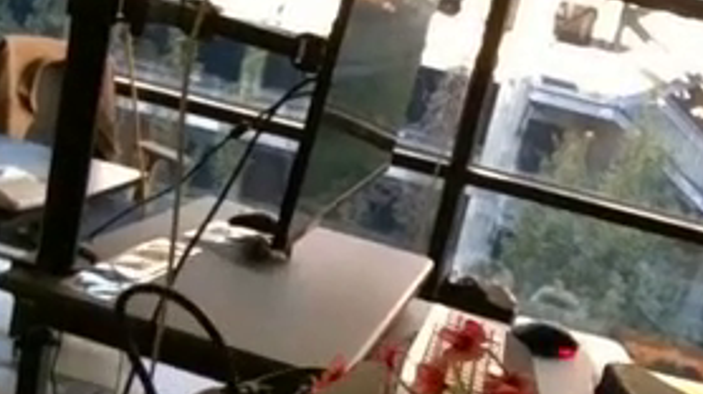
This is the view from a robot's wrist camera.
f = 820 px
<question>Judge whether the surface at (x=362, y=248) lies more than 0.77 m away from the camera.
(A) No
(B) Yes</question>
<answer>B</answer>
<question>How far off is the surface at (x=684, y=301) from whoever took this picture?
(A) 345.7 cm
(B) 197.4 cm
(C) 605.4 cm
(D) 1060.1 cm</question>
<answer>A</answer>
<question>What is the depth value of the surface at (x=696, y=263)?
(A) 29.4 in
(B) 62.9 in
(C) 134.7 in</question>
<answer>C</answer>
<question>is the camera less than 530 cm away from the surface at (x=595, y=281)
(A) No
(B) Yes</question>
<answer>B</answer>
